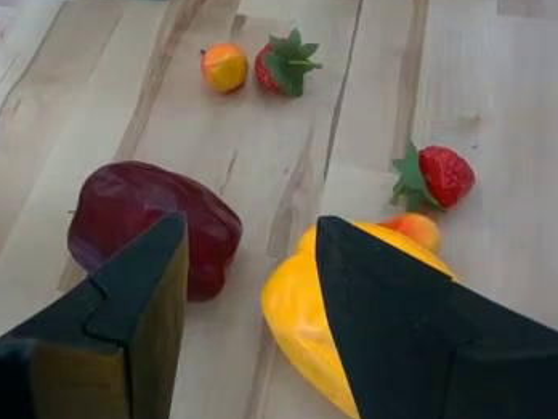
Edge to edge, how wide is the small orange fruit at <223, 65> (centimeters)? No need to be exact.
3 cm

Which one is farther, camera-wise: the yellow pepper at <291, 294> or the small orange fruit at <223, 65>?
the small orange fruit

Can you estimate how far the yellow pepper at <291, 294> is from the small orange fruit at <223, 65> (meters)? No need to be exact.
0.16 m

